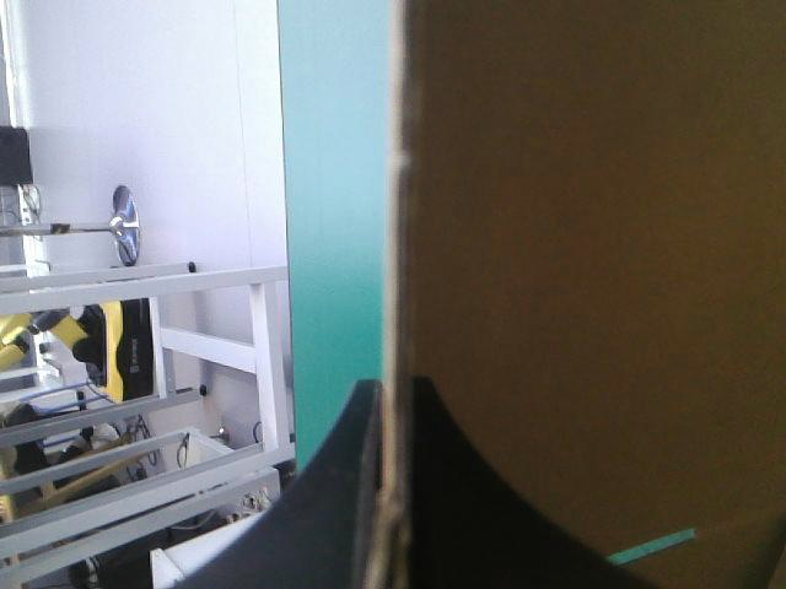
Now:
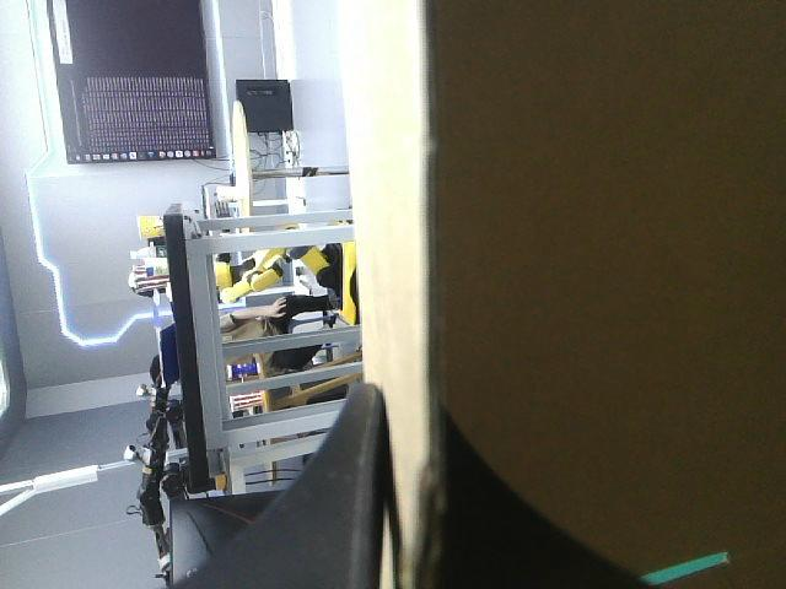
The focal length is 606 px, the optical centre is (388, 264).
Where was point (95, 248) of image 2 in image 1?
out of view
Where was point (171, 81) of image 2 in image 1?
out of view
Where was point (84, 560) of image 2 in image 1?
out of view
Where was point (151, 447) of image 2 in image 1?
out of view
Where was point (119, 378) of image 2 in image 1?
out of view
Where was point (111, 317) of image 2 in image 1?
out of view
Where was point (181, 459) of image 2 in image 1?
out of view
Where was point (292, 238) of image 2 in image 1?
[56, 300]
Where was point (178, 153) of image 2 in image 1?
out of view
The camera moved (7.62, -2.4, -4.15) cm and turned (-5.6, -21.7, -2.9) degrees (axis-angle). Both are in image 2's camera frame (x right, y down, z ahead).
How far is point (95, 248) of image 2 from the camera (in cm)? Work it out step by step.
In image 1: out of view, so can't triangulate
Estimated depth ≈ 635.0 cm
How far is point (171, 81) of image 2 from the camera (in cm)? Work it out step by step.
In image 1: out of view, so can't triangulate
Estimated depth ≈ 601.2 cm
